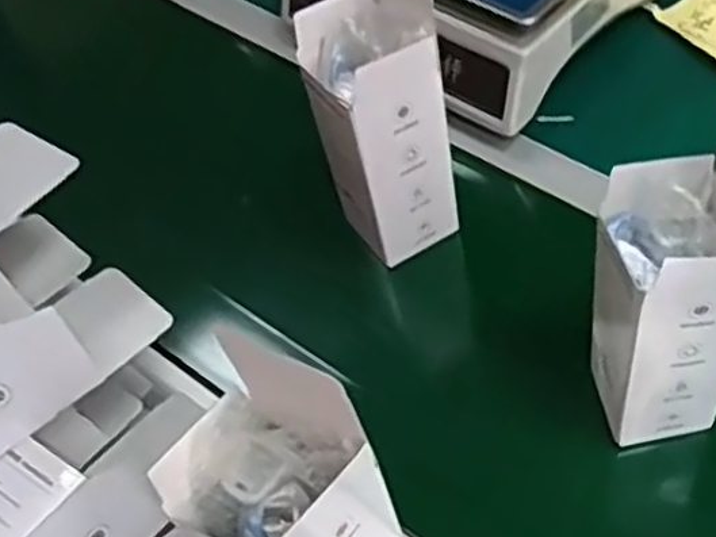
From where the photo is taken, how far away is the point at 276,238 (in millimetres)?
1438

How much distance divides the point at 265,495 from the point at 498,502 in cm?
52.0

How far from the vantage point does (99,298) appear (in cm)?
56.6

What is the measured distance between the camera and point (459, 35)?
687 mm

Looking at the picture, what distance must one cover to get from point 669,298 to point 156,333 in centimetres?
30.1

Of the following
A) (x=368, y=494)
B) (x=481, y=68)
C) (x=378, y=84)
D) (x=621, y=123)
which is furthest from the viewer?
(x=621, y=123)

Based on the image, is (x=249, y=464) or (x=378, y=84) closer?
(x=249, y=464)

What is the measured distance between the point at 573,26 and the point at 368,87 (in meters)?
0.253

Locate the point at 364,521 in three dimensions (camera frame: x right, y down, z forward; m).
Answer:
(0.004, 0.132, 0.444)

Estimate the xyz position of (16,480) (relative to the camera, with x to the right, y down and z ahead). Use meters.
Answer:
(-0.183, 0.117, 0.493)

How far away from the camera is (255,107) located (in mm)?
1333

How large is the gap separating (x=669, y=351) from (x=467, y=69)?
334 mm

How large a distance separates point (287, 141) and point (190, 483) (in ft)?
3.199

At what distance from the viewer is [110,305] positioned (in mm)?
548

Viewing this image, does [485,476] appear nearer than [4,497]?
No

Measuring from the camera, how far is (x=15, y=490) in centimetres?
48.9

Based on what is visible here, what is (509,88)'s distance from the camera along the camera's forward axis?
724mm

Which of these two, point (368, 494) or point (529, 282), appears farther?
point (529, 282)

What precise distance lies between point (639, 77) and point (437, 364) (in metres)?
0.351

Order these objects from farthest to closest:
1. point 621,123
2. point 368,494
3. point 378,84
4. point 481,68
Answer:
point 621,123
point 481,68
point 378,84
point 368,494

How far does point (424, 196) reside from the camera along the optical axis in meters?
0.677

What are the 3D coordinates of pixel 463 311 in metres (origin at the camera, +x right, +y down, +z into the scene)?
(0.110, 0.045, 0.888)

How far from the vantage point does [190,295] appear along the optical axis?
4.803ft
